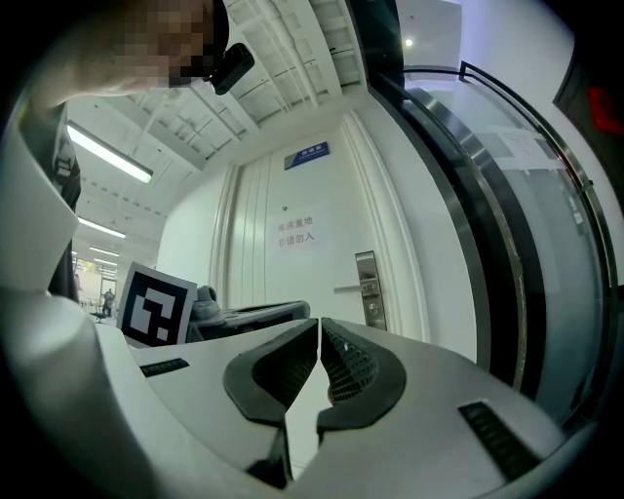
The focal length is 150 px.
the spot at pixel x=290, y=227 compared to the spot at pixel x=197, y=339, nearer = spot at pixel x=197, y=339
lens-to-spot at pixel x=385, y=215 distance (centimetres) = 50.1
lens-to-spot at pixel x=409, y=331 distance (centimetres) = 36.8
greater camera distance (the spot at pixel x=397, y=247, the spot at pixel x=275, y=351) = spot at pixel x=397, y=247
